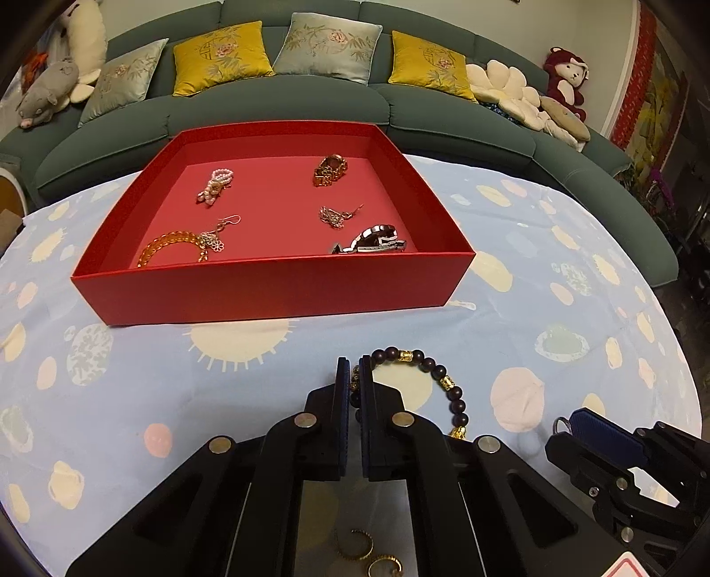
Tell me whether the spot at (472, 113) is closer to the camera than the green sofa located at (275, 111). Nope.
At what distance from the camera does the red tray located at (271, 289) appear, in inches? 5.3 in.
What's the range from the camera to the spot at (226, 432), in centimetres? 11.2 cm.
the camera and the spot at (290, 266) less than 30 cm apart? Yep.
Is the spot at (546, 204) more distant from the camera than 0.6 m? Nope.
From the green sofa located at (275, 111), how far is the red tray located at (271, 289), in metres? 0.758 m.
